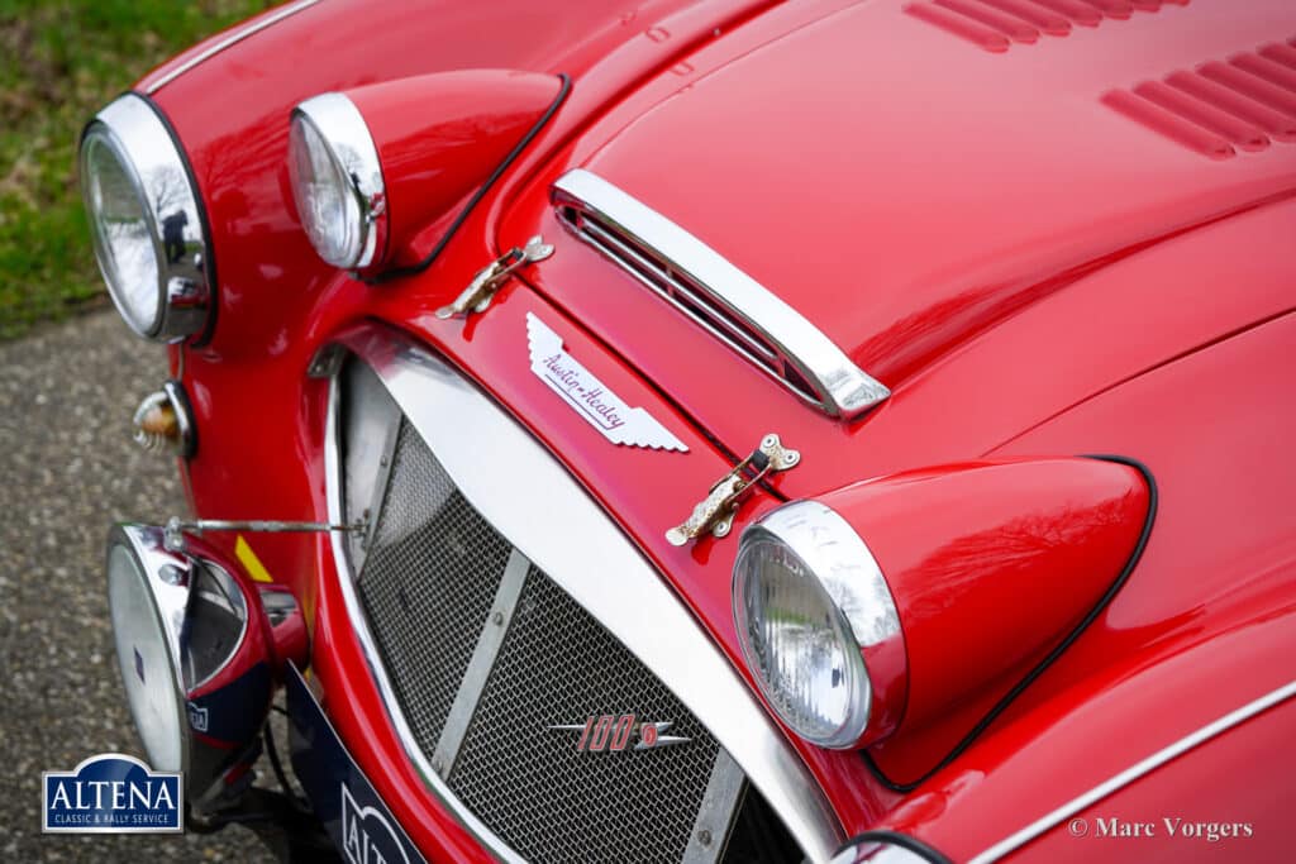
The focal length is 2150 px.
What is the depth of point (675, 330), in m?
1.477
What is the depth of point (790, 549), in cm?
123.6
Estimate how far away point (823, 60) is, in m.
1.657
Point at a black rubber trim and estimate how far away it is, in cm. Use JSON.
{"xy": [1053, 653], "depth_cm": 127.4}
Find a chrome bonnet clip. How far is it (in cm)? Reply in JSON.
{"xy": [734, 491], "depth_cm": 136.9}
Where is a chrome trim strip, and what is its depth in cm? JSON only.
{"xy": [724, 292], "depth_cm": 143.7}
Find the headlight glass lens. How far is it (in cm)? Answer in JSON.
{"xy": [144, 662], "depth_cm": 166.7}
